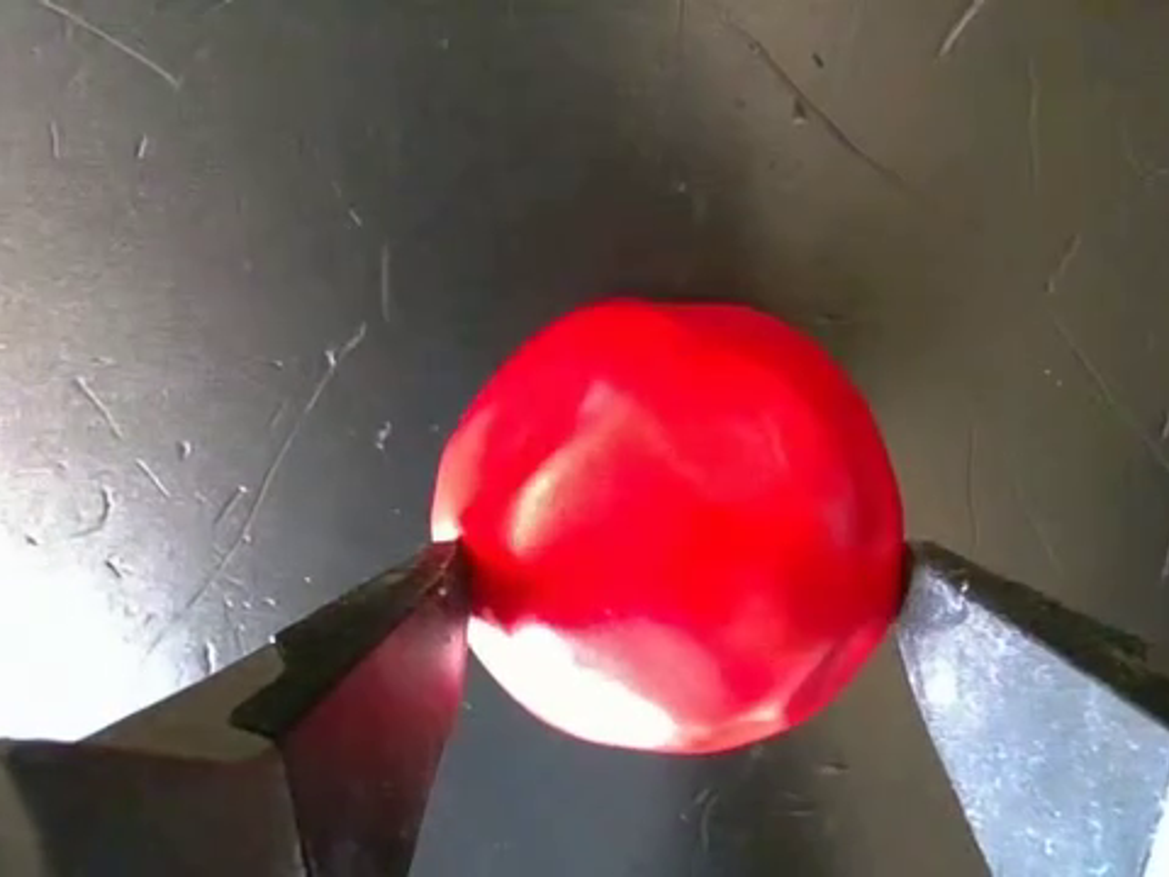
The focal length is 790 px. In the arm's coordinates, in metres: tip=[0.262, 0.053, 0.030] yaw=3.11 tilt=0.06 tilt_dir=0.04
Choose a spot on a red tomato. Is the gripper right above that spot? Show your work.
Red tomato: at (670, 503)
Where the gripper would land: (691, 582)
Offset right in the picture ≈ -0.003 m
Offset up in the picture ≈ 0.017 m
Picture right, in the arm's axes = (cos(yaw), sin(yaw)) = (cos(3.11), sin(3.11)) = (-1.000, 0.032)
Picture up, in the arm's axes = (-sin(yaw), cos(yaw)) = (-0.032, -1.000)
Move = offset right × picture right + offset up × picture up = -0.003 × (-1.000, 0.032) + 0.017 × (-0.032, -1.000) = (0.002, -0.017) m
New position = tip + move = (0.262, 0.053) + (0.002, -0.017) = (0.264, 0.036) m
Length of the move = √(0.002² + (-0.017)²) = 0.017 m
Lined up (within 0.02 m)? 0.017 < 0.02, so yes
